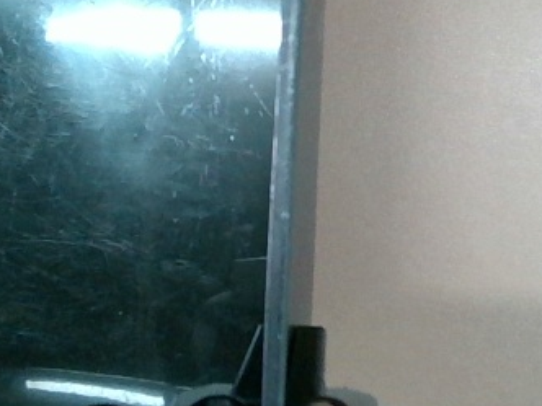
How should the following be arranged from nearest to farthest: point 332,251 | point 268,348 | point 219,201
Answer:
point 268,348 → point 219,201 → point 332,251

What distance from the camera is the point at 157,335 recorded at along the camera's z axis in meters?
0.239

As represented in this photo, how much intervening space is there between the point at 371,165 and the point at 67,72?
122mm

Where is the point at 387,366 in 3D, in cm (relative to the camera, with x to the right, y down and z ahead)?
(4.7, 6.5, 25.5)

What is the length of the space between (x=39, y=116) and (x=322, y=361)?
156 mm

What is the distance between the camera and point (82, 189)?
243 millimetres

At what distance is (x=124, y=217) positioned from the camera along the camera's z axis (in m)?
0.240

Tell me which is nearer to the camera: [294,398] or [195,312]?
[294,398]

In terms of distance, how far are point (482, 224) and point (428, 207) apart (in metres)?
0.023

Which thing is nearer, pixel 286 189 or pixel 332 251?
pixel 286 189

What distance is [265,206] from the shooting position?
0.230 metres

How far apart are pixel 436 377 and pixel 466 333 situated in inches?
0.83

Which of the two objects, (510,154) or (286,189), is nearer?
(286,189)

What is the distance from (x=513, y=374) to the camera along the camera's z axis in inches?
9.98

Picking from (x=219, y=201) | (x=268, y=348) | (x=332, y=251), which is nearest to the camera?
(x=268, y=348)

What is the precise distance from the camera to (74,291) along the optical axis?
0.244 m

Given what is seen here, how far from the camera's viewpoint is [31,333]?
24.8cm

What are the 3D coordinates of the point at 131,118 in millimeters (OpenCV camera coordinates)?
(-51, -32, 238)

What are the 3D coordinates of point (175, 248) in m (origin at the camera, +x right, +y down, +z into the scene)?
(-0.034, 0.016, 0.236)

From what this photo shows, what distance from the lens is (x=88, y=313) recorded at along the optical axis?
243 millimetres

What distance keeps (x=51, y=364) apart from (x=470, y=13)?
0.693 ft

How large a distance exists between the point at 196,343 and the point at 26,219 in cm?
7.9

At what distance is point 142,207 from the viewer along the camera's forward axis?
0.238 m
